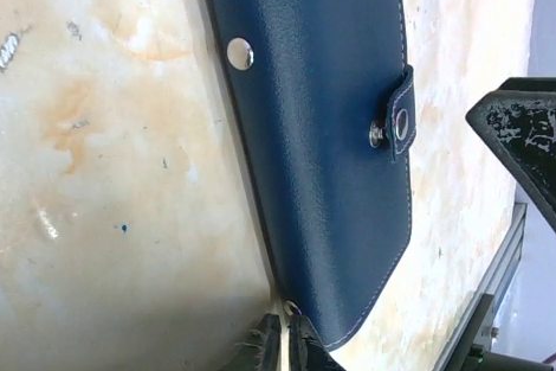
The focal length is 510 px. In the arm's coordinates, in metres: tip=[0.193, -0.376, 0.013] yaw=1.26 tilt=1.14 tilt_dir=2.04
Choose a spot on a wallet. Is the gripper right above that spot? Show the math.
Wallet: at (309, 27)
Spot straight below the gripper: (265, 321)
Gap right in the image ~ -0.011 m (as if seen from straight overhead; perspective puts the point's pixel right of the landing spot)
Gap up in the image ~ 0.077 m
Image right, in the arm's axes = (cos(yaw), sin(yaw)) = (cos(1.26), sin(1.26)) = (0.306, 0.952)
Image up, in the arm's axes = (-sin(yaw), cos(yaw)) = (-0.952, 0.306)
Move = gap right * image right + gap up * image up = -0.011 * (0.306, 0.952) + 0.077 * (-0.952, 0.306) = (-0.077, 0.013) m
New position = tip + move = (0.193, -0.376) + (-0.077, 0.013) = (0.116, -0.363) m
Length of the move = sqrt((-0.077)**2 + 0.013**2) = 0.078 m
Lined up (within 0.02 m)? 0.078 >= 0.02, so no
